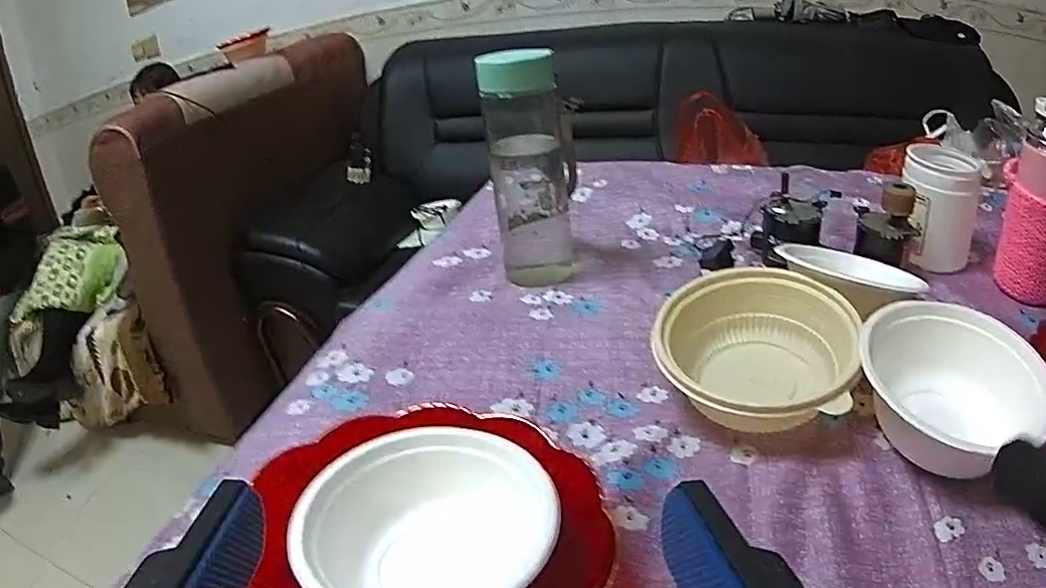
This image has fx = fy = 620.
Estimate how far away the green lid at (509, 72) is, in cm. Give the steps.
True size ≈ 6.3 cm
Edge pixels: (476, 76), (553, 69)
Apparent size = √((553 − 476)² + (76 − 69)²) = 77 px
Distance from the camera = focal length × true size / apparent size = 620 × 6.3 / 77 = 50.7 cm
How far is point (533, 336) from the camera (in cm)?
48.8
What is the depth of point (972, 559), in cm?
23.4
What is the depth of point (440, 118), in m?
1.675
